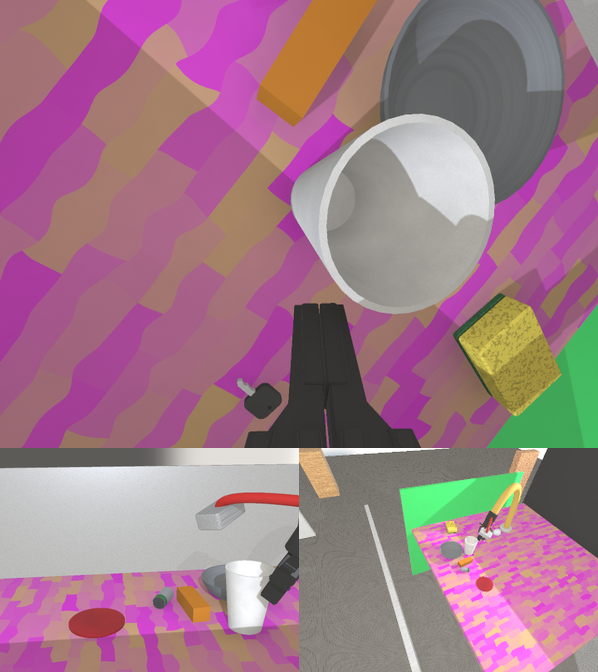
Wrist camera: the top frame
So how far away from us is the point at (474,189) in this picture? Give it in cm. 11.0 centimeters from the camera.
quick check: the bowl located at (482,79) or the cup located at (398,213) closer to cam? The cup is nearer the lens.
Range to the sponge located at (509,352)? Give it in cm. 23.8 centimeters or so.
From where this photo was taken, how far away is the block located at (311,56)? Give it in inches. Depth: 6.0 inches.
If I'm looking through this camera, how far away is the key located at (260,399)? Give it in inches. I'd say 8.4 inches.
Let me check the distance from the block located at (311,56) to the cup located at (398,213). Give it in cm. Around 11.1 centimeters.
